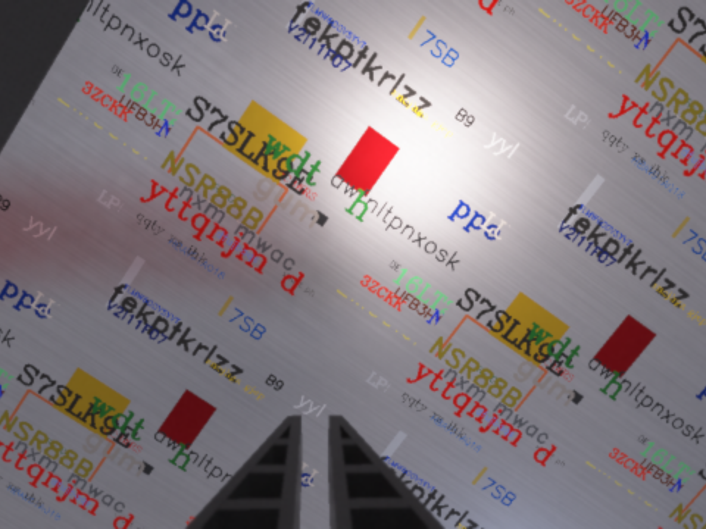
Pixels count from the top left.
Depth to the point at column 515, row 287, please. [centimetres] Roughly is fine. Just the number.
24
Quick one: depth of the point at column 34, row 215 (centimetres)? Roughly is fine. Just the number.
22
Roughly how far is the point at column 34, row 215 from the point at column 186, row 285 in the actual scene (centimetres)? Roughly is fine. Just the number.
8
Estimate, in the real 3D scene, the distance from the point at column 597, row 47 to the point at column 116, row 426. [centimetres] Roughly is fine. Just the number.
30
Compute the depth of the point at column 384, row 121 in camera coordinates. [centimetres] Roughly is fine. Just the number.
23
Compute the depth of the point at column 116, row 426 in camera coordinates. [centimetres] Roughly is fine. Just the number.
24
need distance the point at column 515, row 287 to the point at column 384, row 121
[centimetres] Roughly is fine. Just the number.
10
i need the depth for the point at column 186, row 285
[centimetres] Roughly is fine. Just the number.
23
